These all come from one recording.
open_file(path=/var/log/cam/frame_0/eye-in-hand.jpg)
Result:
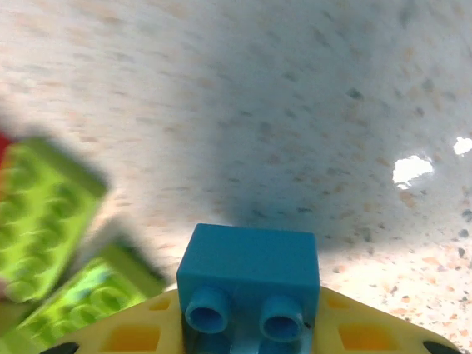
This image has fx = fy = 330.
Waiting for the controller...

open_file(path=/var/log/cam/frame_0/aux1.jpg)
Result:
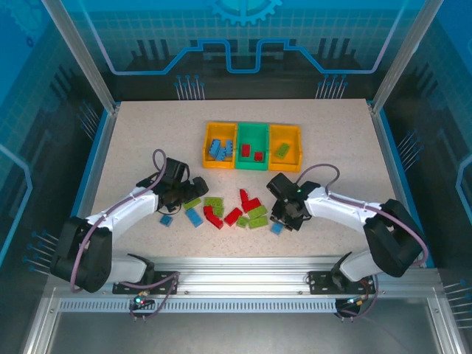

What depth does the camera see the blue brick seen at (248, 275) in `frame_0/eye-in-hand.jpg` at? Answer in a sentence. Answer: It's roughly 7.3 cm from the lens.
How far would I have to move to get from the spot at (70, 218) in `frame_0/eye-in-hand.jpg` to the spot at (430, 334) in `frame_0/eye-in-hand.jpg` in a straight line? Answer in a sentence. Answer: It's about 10.9 cm.
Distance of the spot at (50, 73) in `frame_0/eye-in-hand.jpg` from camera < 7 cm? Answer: No
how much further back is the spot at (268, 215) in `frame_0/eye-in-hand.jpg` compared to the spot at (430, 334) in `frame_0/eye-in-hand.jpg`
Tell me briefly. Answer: Just about 4.1 cm.
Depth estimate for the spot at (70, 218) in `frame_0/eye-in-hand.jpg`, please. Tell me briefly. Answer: 11.2 cm.
